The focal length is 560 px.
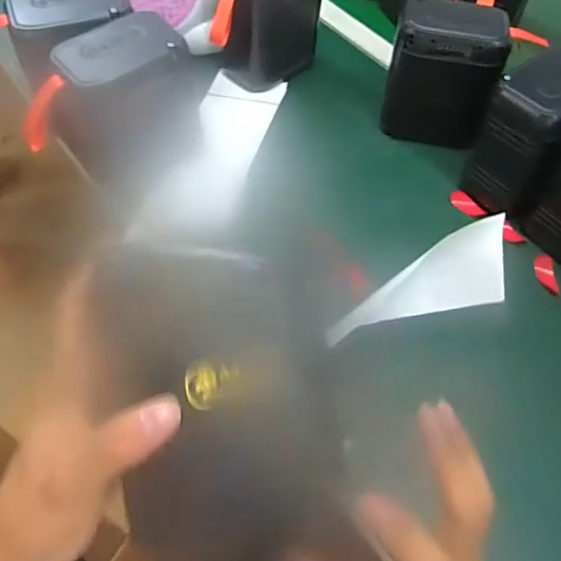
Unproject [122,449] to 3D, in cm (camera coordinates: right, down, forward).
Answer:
(-6.8, 7.0, 27.4)

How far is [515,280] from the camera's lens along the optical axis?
0.551 metres

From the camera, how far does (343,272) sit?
0.580 m

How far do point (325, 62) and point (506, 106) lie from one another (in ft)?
1.006

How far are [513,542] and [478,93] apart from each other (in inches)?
15.97

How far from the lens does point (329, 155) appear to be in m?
0.639

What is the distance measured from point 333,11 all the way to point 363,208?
1.137ft

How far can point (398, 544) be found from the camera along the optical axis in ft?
0.926

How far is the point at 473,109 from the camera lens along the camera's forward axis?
0.571m

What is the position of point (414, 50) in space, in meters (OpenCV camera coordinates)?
(0.141, -0.242, 0.543)

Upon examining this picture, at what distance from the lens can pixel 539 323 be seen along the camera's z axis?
20.94 inches

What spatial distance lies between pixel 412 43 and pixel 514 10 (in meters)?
0.185

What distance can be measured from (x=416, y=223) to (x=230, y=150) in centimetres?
23.5

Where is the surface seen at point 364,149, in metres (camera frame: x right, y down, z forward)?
(0.102, -0.159, 0.640)

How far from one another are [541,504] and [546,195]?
0.862 feet

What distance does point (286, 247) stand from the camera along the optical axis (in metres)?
0.596

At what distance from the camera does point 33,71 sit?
542 millimetres

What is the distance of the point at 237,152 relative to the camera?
653 millimetres
